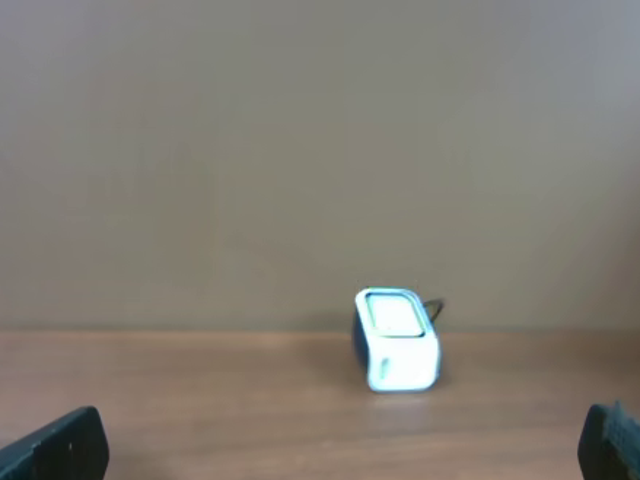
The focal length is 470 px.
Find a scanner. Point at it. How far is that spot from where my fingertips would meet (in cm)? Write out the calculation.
Where the fingertips would meet: at (339, 431), depth ~ 9.5 cm
Scanner: at (397, 340), depth ~ 58.2 cm
Ahead = object depth - fingertip depth = 58.2 - 9.5 = 48.7 cm
Right of the fingertips ~ 6.6 cm
Down from the fingertips ~ 6.1 cm
Straight-line distance = sqrt(ahead**2 + right**2 + down**2) = sqrt(48.7**2 + 6.6**2 + 6.1**2) = 49.5 cm
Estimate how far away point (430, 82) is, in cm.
61.7
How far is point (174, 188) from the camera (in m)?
0.597
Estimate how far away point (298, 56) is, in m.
0.569
